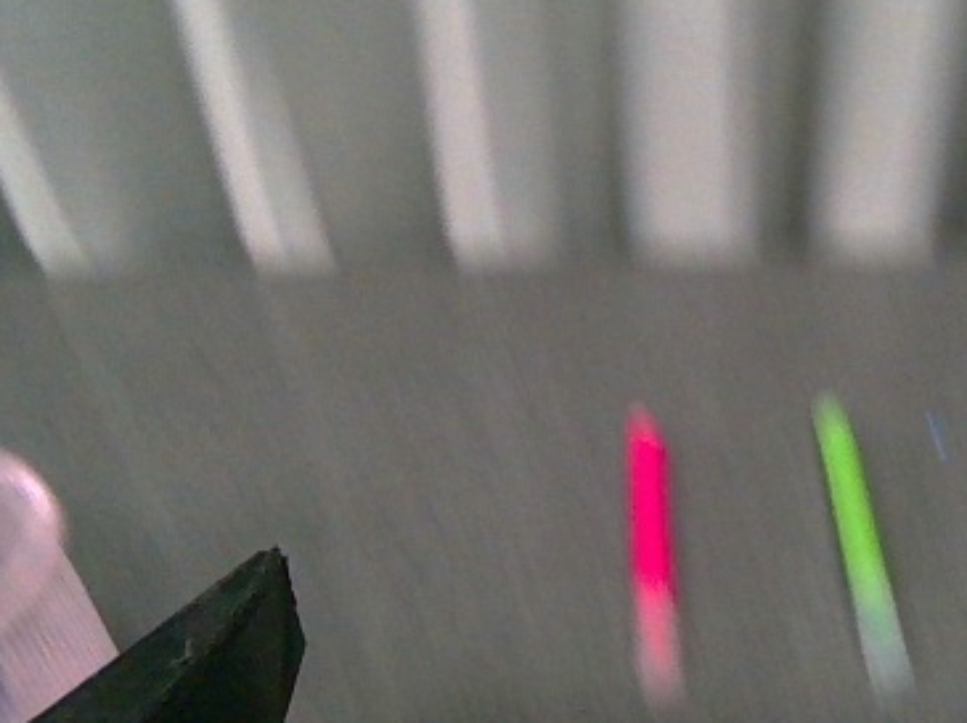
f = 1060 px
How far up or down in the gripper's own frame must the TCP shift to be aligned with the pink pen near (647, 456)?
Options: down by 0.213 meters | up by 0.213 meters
down by 0.213 meters
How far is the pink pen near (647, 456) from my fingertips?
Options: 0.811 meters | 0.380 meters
0.380 meters
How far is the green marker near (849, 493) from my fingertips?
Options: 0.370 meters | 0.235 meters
0.370 meters
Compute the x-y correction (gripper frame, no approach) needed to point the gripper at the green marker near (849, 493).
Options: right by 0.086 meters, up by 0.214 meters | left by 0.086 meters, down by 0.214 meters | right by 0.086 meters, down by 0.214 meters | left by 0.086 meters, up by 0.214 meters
right by 0.086 meters, down by 0.214 meters
